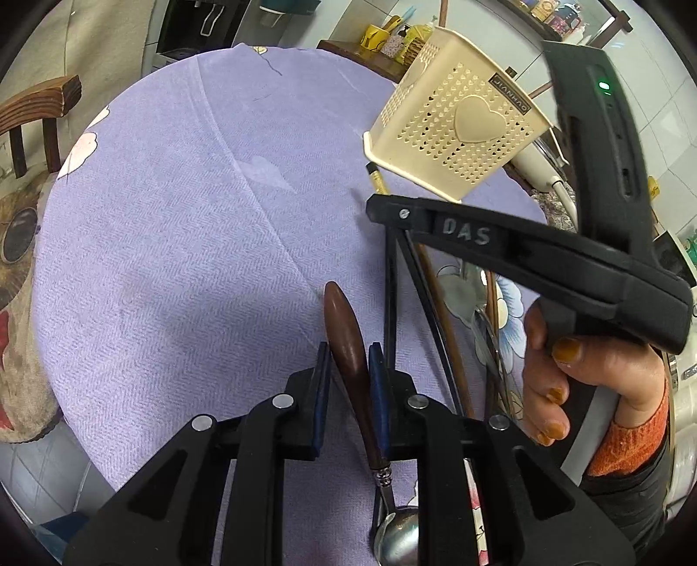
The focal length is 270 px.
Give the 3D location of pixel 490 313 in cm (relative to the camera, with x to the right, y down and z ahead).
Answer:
(12.9, 2.9, 21.8)

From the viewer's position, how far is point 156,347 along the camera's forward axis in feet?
0.317

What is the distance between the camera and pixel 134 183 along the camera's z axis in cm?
12.2

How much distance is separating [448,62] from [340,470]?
0.285 metres

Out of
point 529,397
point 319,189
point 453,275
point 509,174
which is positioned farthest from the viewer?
point 509,174

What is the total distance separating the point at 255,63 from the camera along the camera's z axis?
0.259 metres

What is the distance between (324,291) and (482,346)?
5.67 inches

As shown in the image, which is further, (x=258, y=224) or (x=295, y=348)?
(x=258, y=224)

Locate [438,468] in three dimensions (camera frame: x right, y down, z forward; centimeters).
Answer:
(2.1, 4.4, 4.9)

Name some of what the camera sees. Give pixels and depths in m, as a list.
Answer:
- spoon (349, 344): 0.114 m

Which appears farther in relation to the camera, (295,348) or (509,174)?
(509,174)

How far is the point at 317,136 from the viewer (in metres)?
0.229

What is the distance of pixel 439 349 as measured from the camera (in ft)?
0.555

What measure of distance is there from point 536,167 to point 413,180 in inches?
24.97

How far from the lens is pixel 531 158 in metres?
0.591

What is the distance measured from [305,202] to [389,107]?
14.6 centimetres

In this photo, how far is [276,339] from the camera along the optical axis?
0.417ft

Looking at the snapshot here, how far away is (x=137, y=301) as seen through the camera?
100 millimetres
